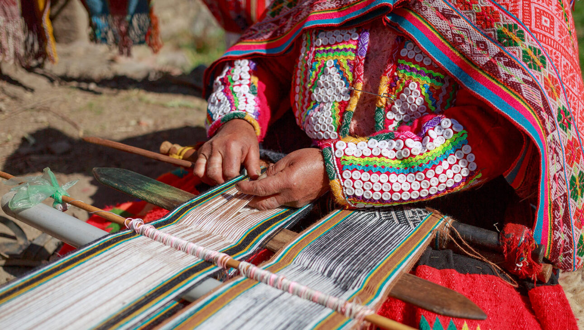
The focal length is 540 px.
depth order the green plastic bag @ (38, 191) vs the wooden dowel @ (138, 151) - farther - the wooden dowel
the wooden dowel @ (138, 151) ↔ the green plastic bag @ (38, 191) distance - 206 mm
